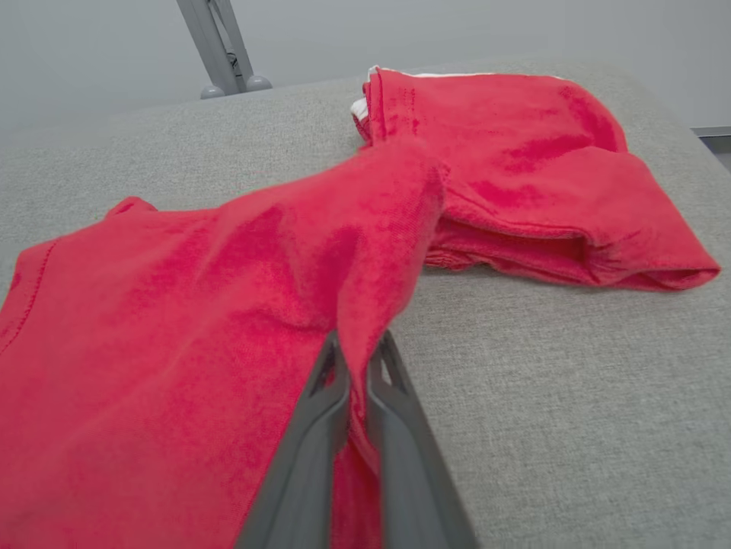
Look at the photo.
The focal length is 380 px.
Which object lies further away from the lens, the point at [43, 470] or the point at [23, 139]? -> the point at [23, 139]
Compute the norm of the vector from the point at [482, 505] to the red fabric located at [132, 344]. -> 15.8 cm
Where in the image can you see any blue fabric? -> can't see any blue fabric
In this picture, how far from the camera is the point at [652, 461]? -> 14.1 cm
